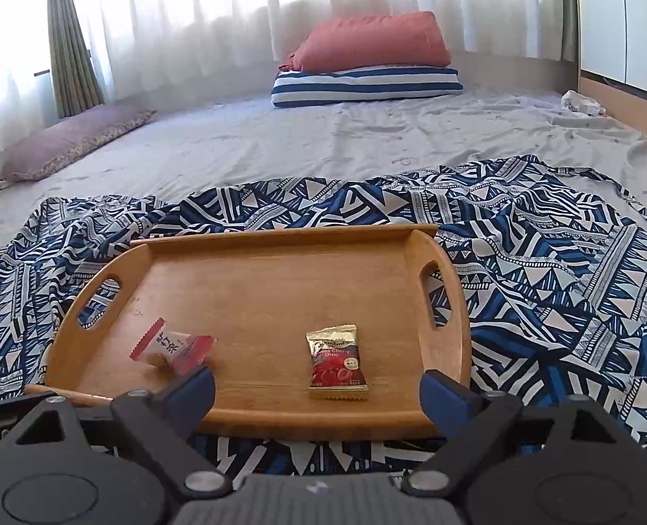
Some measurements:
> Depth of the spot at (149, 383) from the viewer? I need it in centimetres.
The camera sees the spot at (149, 383) at a depth of 28 cm.
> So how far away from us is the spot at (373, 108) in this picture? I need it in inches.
Seen from the camera, the spot at (373, 108) lies at a depth of 41 in.
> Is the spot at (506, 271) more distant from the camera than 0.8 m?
no
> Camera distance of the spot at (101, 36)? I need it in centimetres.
The distance from the camera to the spot at (101, 36) is 138 cm.
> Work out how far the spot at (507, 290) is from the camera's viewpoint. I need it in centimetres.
The z-distance from the camera to the spot at (507, 290) is 33 cm.
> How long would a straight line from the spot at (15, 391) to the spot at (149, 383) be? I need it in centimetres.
The Euclidean distance from the spot at (15, 391) to the spot at (149, 383) measures 17 cm.
